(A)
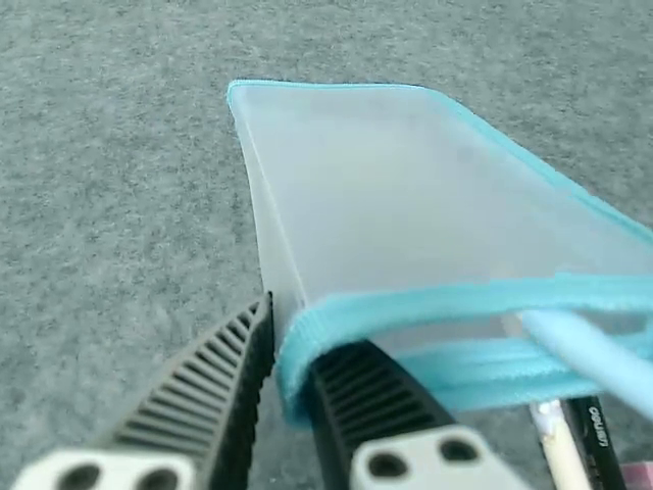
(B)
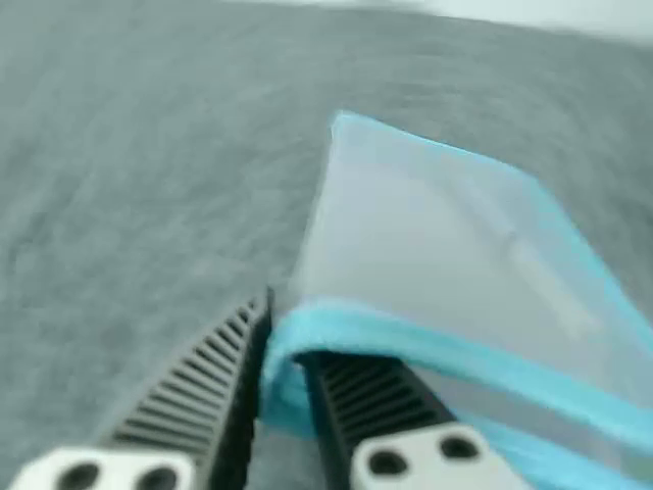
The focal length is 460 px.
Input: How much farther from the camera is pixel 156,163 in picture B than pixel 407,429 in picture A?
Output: 18.7 cm
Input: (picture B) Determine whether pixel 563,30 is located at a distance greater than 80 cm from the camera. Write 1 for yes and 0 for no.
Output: 0
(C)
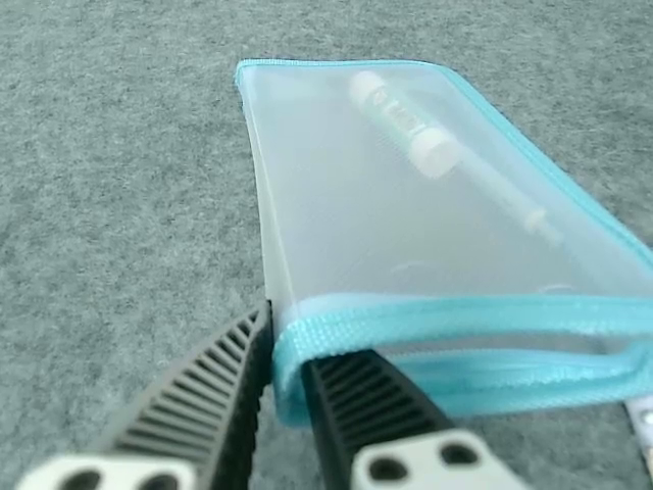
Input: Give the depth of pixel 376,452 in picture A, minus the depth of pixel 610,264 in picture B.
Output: -19.3 cm
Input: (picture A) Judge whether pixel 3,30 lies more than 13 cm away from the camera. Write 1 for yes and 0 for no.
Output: 1
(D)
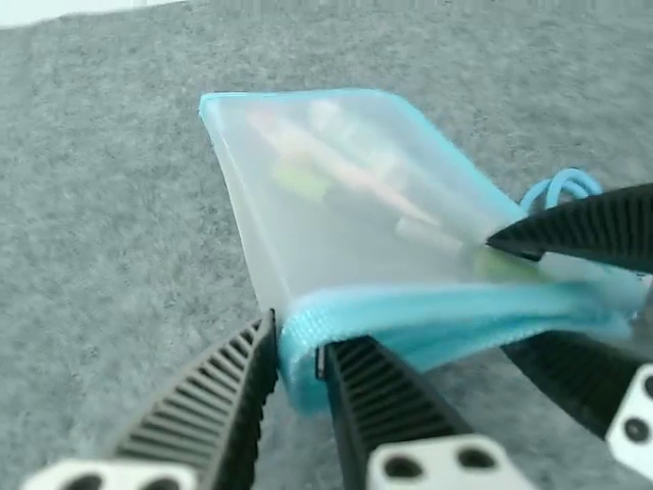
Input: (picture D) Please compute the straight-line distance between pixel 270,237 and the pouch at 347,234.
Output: 3.3 cm
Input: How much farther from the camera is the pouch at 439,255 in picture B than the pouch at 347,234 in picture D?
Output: 3.0 cm
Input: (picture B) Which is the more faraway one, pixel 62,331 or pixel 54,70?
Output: pixel 54,70
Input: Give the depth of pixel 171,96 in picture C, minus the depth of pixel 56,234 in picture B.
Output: 4.1 cm
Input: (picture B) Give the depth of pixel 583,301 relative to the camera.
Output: 22.9 cm
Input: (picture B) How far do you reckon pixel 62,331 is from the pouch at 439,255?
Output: 18.0 cm
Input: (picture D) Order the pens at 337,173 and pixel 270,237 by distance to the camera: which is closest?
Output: pixel 270,237
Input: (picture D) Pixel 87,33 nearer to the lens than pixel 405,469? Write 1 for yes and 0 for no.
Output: 0
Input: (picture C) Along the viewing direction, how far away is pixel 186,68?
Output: 29.0 cm
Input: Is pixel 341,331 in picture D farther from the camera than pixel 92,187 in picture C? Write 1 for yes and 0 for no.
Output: 0
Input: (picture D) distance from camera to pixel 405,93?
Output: 30.6 cm
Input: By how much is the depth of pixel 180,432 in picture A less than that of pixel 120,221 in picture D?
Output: 17.9 cm
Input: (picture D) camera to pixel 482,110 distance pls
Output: 29.6 cm
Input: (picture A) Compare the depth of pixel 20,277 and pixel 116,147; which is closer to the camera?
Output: pixel 20,277
